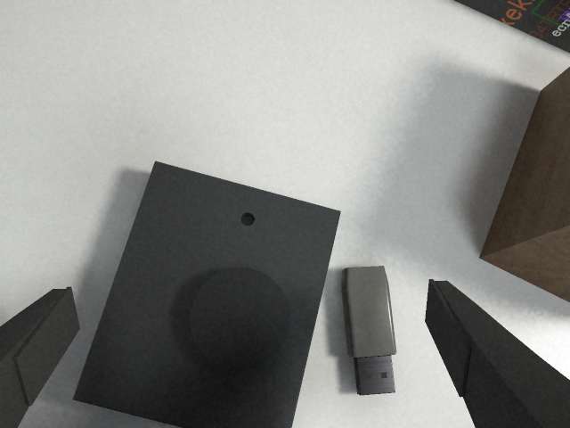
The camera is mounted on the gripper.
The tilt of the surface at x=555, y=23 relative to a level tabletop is 90°.
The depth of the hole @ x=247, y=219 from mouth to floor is 0.5 cm.
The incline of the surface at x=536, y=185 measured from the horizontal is 90°.
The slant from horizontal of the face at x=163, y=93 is 0°.
